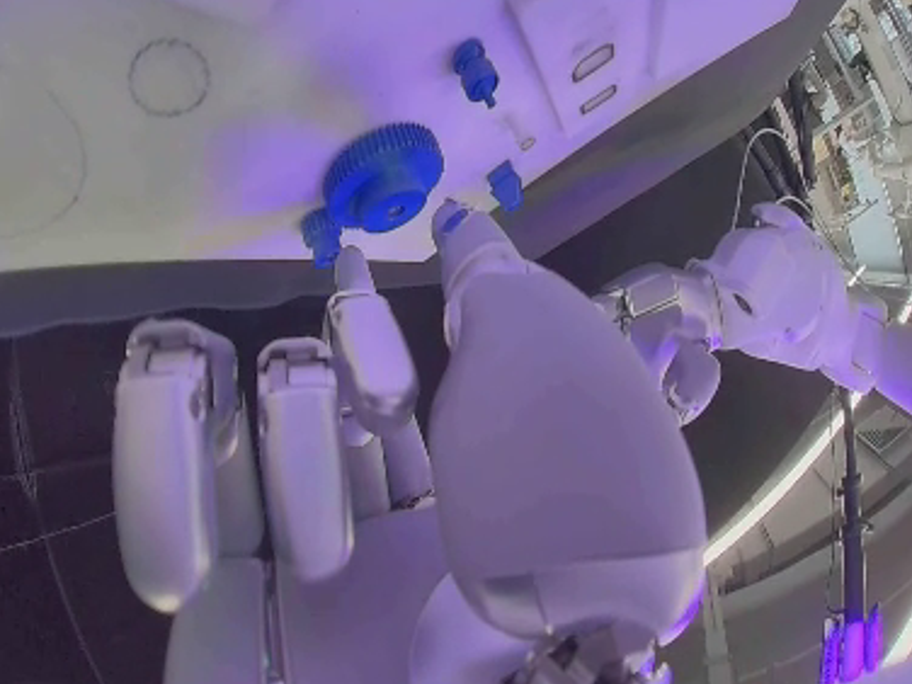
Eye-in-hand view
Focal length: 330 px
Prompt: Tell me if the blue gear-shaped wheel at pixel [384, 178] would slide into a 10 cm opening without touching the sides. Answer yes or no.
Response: yes

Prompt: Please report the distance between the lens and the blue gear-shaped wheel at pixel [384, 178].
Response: 13.8 cm

